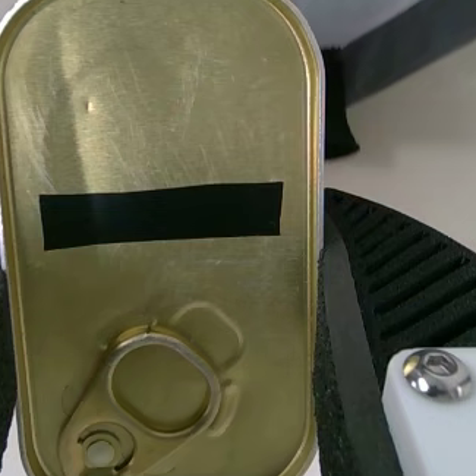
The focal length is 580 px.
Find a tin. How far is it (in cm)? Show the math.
Position in the image: (153, 100)
Edge pixels: (0, 245), (318, 245)
Apparent size = 318 - 0 = 318 px
Actual size ≈ 5.4 cm
Distance = focal length · actual size / apparent size = 580 · 5.4 / 318 = 9.8 cm
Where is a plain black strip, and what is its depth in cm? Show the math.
Position in the image: (211, 210)
Edge pixels: (42, 222), (280, 208)
Apparent size = √((280 - 42)² + (222 - 208)²) = 238 px
Actual size ≈ 4.1 cm
Distance = focal length · actual size / apparent size = 580 · 4.1 / 238 = 10.0 cm
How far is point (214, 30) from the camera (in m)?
0.096
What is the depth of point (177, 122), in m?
0.097
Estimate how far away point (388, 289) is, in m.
0.086
